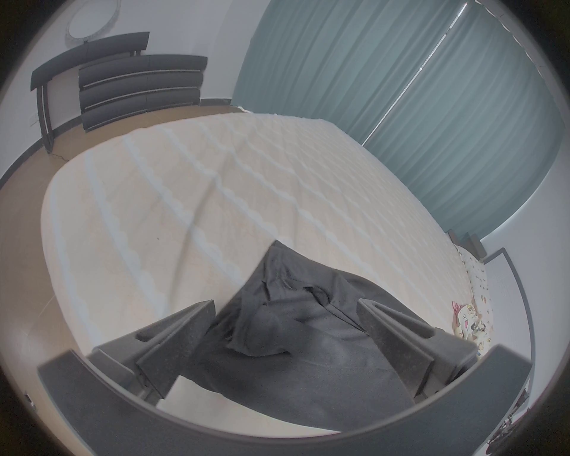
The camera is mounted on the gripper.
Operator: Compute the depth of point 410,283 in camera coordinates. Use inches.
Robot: 11.3 inches
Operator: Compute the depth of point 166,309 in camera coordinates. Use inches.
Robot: 4.2 inches
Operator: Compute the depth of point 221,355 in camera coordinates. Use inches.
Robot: 4.0 inches
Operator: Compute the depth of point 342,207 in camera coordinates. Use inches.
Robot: 12.7 inches
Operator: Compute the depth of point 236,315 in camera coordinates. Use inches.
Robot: 5.1 inches
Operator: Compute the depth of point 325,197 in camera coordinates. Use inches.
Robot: 12.5 inches
